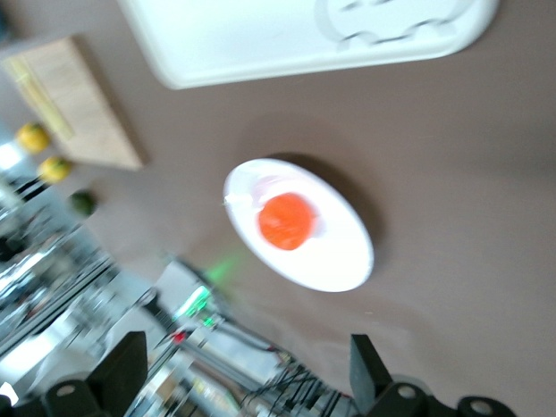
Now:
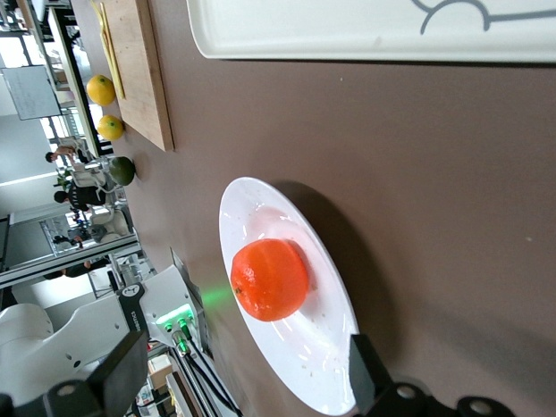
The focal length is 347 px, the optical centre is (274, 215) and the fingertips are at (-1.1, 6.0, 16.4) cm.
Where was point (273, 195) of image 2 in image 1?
[272, 165]
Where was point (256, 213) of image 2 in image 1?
[257, 184]
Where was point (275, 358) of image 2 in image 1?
[305, 273]
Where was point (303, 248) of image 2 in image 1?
[301, 193]
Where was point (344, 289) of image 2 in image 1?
[344, 201]
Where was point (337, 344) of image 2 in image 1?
[349, 238]
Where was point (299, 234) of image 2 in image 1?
[297, 184]
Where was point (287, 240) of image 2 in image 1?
[288, 192]
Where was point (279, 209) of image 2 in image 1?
[276, 173]
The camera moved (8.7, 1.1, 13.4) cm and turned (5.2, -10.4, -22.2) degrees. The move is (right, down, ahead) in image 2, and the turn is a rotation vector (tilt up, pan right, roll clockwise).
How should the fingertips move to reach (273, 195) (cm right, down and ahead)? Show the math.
Same point in image 1: (272, 165)
Lens distortion: small
Without the rotation = (272, 165) rotated by (-5.2, 10.4, 22.2) degrees = (347, 211)
Shift in x = 347 − 273 = 74 px
Pixels from centre = 347 − 274 = 73 px
Depth = (focal length × move right − pixels from centre × move ahead) / shift = (347 × 8.7 − 73 × 13.4) / 74 = (3018.9 − 978.2) / 74 = 2040.7 / 74 = 27.6 cm
Right of the camera = (x − centre x) × depth / focal length = (273 − 274) × 27.6 / 347 = -0.1 cm
Down from the camera = (y − centre y) × depth / focal length = (195 − 215) × 27.6 / 347 = -1.6 cm
From the fingertips = (right, down, depth) − fingertips = (-0.1, -1.6, 27.6) − (-1.1, 6.0, 16.4) = (1.0, -7.6, 11.2) cm
Would closing now pinch that exact spot? no
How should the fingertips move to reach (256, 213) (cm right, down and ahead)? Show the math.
Same point in image 1: (257, 184)
Lens distortion: small
Without the rotation = (257, 184) rotated by (-5.2, 10.4, 22.2) degrees = (326, 223)
Shift in x = 326 − 256 = 70 px
Pixels from centre = 326 − 274 = 52 px
Depth = (focal length × move right − pixels from centre × move ahead) / shift = (347 × 8.7 − 52 × 13.4) / 70 = (3018.9 − 696.8) / 70 = 2322.1 / 70 = 33.2 cm
Right of the camera = (x − centre x) × depth / focal length = (256 − 274) × 33.2 / 347 = -1.7 cm
Down from the camera = (y − centre y) × depth / focal length = (213 − 215) × 33.2 / 347 = -0.2 cm
From the fingertips = (right, down, depth) − fingertips = (-1.7, -0.2, 33.2) − (-1.1, 6.0, 16.4) = (-0.6, -6.2, 16.8) cm
Would closing now pinch that exact spot? no
